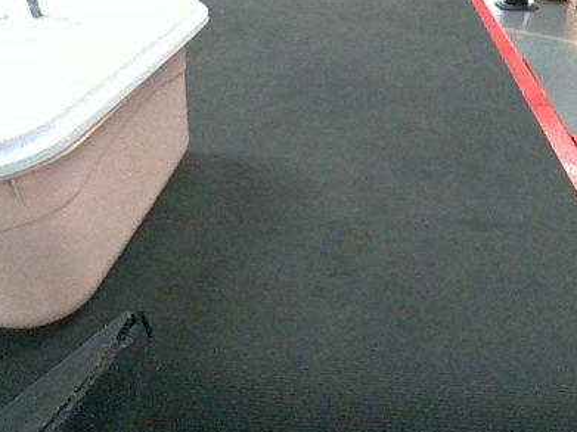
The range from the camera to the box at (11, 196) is 32 centimetres.
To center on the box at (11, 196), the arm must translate left.
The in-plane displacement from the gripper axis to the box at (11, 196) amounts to 19 centimetres left and 9 centimetres down.
